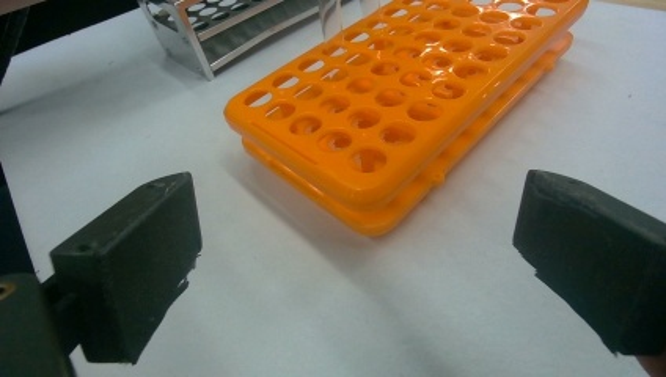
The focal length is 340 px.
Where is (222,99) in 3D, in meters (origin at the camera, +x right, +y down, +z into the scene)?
(-0.100, -0.080, 0.308)

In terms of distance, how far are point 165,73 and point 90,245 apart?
0.35m

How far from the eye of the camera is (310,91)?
212 mm

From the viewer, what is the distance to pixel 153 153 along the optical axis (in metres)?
0.27

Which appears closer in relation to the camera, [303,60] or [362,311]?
[362,311]

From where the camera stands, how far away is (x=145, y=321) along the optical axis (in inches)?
2.74

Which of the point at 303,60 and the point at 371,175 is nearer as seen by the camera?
the point at 371,175

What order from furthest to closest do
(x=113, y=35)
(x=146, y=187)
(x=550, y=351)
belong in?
(x=113, y=35) → (x=550, y=351) → (x=146, y=187)

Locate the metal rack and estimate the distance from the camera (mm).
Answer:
(212, 27), 311 mm

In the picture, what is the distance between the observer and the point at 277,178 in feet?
0.76

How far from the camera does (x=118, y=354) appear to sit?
0.06m

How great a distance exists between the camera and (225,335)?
0.541ft

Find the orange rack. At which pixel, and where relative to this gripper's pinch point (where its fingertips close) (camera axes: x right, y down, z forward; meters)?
[407, 95], offset (0.033, -0.059, 0.078)

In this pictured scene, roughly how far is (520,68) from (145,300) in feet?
0.72

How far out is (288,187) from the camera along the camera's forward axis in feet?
0.74

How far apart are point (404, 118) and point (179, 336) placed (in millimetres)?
157

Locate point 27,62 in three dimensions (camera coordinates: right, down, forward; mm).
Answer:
(-386, -160, 430)

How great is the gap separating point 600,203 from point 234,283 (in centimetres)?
16.3

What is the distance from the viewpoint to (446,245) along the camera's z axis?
7.09 inches
